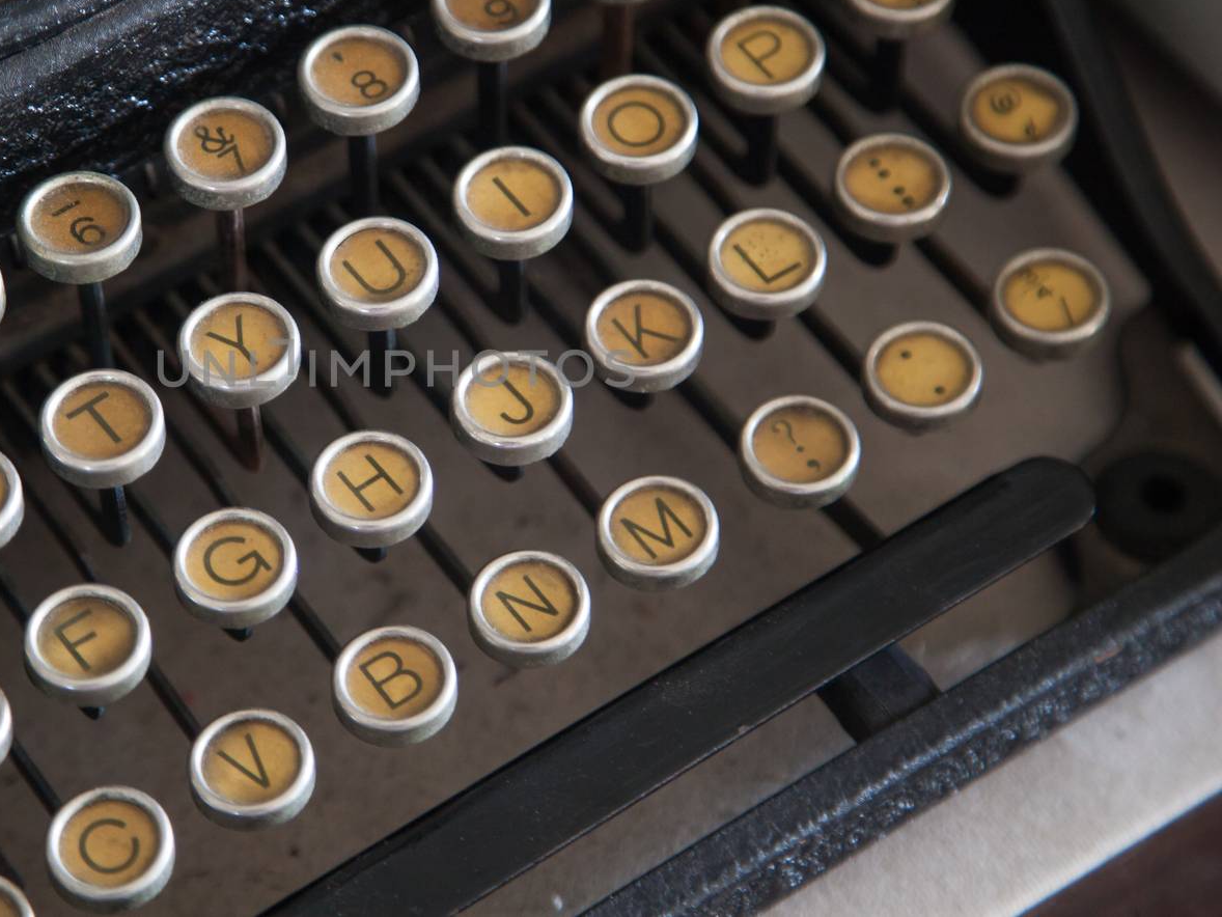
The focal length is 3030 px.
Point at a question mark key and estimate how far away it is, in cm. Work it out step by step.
Location: (799, 451)
Opposite edges: (740, 441), (857, 463)
Size in pixels = √((857 − 740)² + (463 − 441)²) = 119 px
Real size ≈ 1.5 cm
Depth = focal length × real size ÷ size in pixels = 3030 × 1.5 ÷ 119 = 38.2 cm
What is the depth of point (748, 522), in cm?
42.0
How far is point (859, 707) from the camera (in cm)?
37.0
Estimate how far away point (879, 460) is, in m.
0.43
